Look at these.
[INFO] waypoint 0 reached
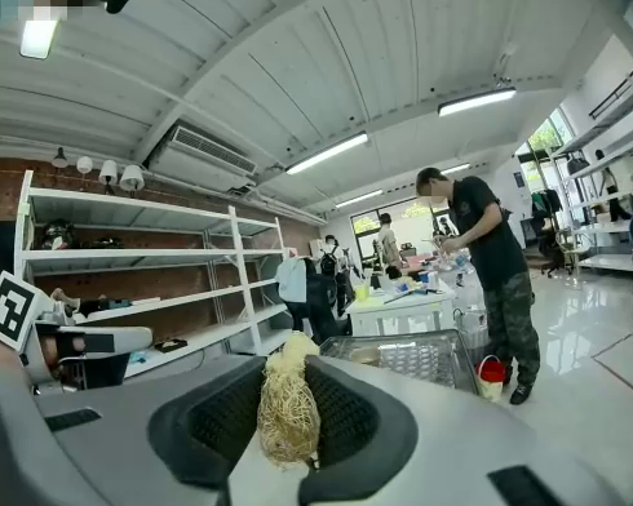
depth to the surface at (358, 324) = 110cm
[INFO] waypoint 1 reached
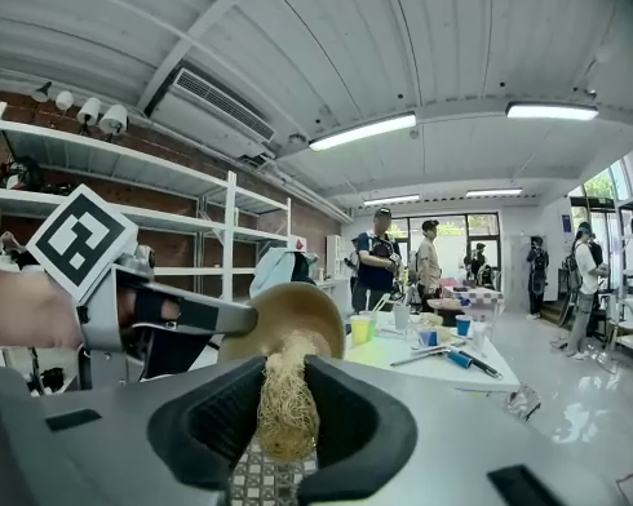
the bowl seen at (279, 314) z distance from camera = 18cm
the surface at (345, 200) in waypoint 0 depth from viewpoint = 526cm
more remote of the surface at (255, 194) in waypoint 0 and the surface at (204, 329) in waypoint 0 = The surface at (255, 194) in waypoint 0
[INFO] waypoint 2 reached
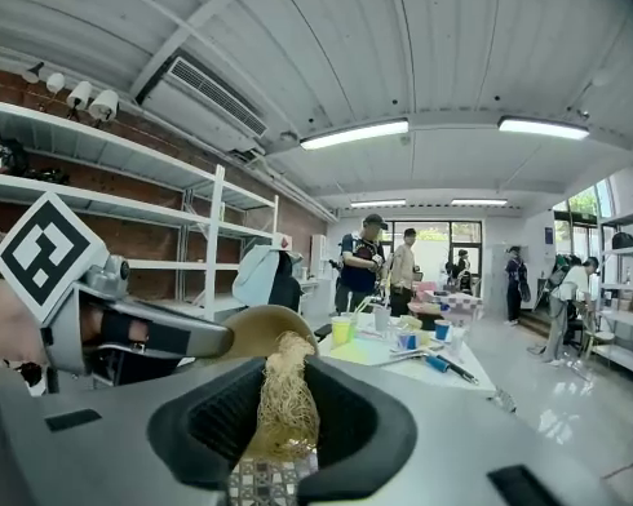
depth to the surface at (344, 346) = 70cm
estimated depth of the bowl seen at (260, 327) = 17cm
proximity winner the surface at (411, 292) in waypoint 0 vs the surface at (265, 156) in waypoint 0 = The surface at (411, 292) in waypoint 0
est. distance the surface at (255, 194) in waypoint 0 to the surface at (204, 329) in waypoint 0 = 239cm
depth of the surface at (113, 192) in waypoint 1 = 120cm
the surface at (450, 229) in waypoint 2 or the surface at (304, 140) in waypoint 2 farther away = The surface at (450, 229) in waypoint 2
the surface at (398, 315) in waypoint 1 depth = 89cm
